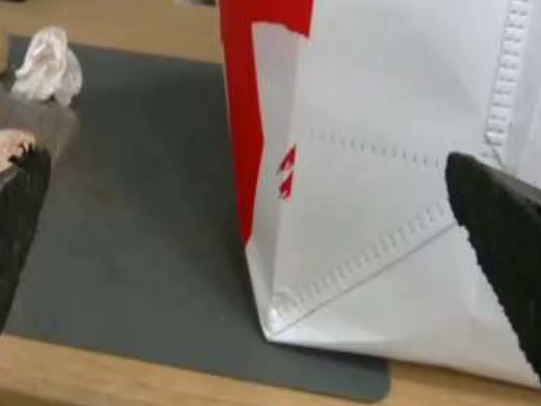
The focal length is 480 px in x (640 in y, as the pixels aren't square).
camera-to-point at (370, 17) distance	221 mm
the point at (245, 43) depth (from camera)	257 mm
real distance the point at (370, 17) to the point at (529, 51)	69 mm
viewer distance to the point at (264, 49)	245 mm
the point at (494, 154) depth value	234 mm
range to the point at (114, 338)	260 mm
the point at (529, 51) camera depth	221 mm
